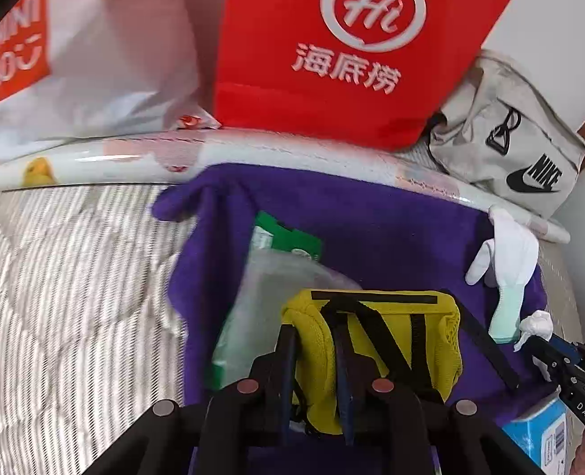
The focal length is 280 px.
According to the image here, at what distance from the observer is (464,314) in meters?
0.21

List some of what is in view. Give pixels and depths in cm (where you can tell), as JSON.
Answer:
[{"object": "red bag", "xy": [353, 43], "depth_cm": 18.4}, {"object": "green label", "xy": [288, 237], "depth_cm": 20.0}, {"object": "purple towel", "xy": [362, 221], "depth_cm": 22.2}, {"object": "white plastic bag", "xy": [94, 56]}]

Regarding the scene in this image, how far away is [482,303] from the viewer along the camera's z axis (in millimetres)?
221

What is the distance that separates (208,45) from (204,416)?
0.903 feet

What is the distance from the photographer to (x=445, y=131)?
11.14 inches

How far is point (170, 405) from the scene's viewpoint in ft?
0.20

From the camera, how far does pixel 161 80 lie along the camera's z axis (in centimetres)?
18.1

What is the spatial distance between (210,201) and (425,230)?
18.8 centimetres

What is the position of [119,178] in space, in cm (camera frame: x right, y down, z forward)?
(-14.0, -5.1, 18.8)

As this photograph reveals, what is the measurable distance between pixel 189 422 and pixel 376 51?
0.27 meters

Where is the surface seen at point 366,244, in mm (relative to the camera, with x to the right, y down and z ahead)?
(61, 5, 220)

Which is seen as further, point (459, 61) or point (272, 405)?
point (459, 61)

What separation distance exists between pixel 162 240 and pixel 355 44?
220 millimetres

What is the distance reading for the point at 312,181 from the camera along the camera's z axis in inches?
8.00

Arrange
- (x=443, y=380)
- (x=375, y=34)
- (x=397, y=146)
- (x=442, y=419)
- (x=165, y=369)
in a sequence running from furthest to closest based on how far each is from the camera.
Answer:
(x=397, y=146), (x=375, y=34), (x=165, y=369), (x=443, y=380), (x=442, y=419)

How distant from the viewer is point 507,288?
0.18 metres

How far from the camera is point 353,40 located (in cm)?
18.2

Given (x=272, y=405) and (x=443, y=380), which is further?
(x=443, y=380)
